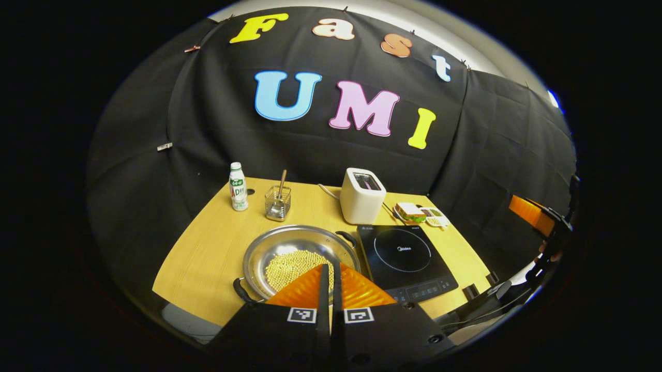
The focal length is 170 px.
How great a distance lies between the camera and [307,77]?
64.6 cm

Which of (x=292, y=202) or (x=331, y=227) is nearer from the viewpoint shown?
(x=331, y=227)

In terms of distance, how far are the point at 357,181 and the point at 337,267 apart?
1.727 ft

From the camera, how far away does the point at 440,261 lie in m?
0.40

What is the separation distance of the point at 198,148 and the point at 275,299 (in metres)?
1.00

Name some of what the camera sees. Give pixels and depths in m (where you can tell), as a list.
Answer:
- bottle (238, 187): 0.517 m
- sandwich (411, 212): 0.657 m
- black induction cooktop (406, 261): 0.401 m
- glass holder (277, 202)
- white toaster (362, 195): 0.550 m
- wooden counter (207, 248): 0.354 m

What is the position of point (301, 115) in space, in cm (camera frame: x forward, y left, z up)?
(75.6, 16.9, 42.4)

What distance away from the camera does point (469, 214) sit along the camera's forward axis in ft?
3.21

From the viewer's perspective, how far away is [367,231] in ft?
1.69

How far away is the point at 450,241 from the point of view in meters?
0.59

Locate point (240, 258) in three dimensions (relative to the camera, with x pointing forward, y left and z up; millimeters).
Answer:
(373, 260, -217)

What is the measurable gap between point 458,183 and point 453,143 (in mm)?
341

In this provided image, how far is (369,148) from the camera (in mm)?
913

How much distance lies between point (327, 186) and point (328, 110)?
0.45m

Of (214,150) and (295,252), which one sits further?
(214,150)

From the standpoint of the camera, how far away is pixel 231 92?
0.59 metres

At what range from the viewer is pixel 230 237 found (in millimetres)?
429

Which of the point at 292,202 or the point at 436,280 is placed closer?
the point at 436,280
